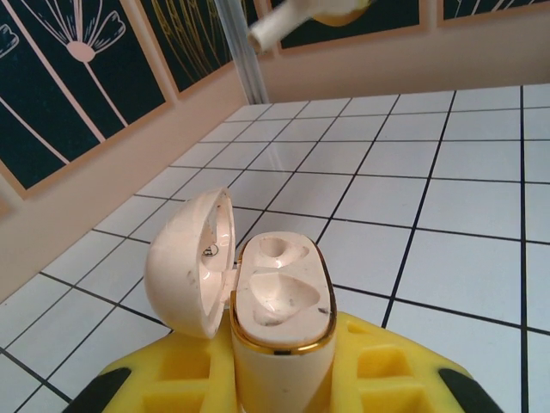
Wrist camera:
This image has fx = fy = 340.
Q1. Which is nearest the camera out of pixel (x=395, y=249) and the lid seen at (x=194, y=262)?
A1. lid seen at (x=194, y=262)

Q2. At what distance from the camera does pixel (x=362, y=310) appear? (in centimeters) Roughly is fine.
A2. 31

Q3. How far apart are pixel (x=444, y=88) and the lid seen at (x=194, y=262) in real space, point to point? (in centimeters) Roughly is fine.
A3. 77

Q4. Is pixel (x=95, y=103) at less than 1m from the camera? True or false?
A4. True.

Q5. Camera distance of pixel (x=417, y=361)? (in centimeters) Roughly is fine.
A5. 6

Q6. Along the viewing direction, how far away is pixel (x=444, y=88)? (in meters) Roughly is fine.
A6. 0.69

